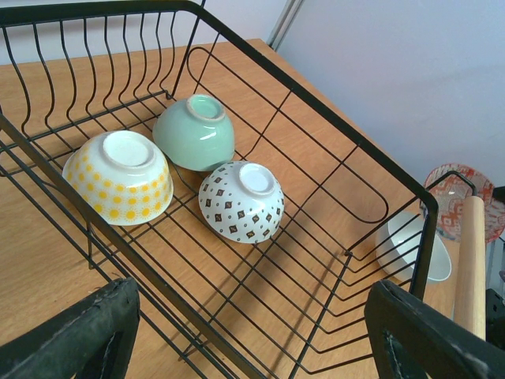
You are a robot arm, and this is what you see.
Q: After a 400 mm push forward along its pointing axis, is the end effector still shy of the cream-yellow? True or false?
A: false
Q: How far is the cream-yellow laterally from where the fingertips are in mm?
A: left by 136
